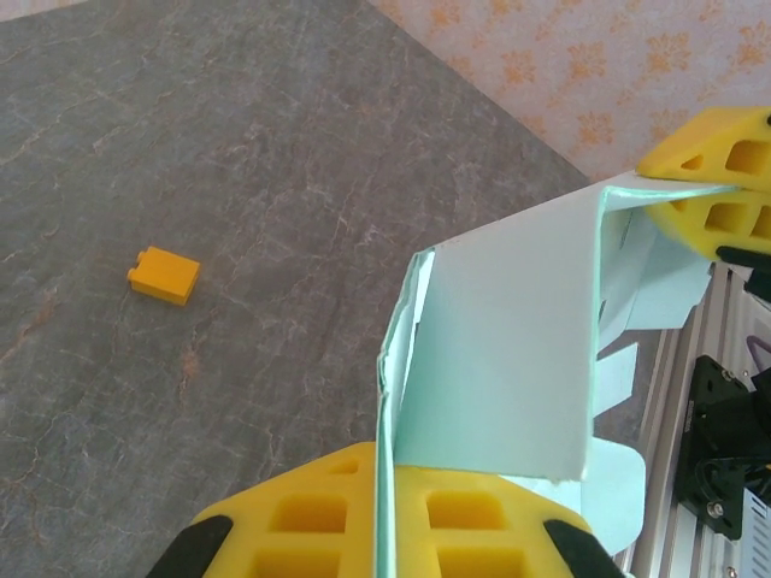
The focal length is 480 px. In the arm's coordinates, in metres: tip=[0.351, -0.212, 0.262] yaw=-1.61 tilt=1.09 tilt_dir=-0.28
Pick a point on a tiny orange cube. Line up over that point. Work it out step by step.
Tiny orange cube: at (164, 276)
Where the gripper would land: (385, 465)
Error right in the picture ≈ -0.075 m
Error up in the picture ≈ 0.174 m
Picture right, in the arm's axes = (cos(yaw), sin(yaw)) = (cos(-1.61), sin(-1.61)) = (-0.039, -0.999)
Picture up, in the arm's axes = (-sin(yaw), cos(yaw)) = (0.999, -0.039)
Move = error right * picture right + error up * picture up = -0.075 * (-0.039, -0.999) + 0.174 * (0.999, -0.039) = (0.177, 0.068) m
Goal = tip + move = (0.351, -0.212) + (0.177, 0.068) = (0.528, -0.144) m
Distance to move = sqrt(0.177^2 + 0.068^2) = 0.190 m
Already lined up (within 0.02 m)? 0.190 >= 0.02, so no
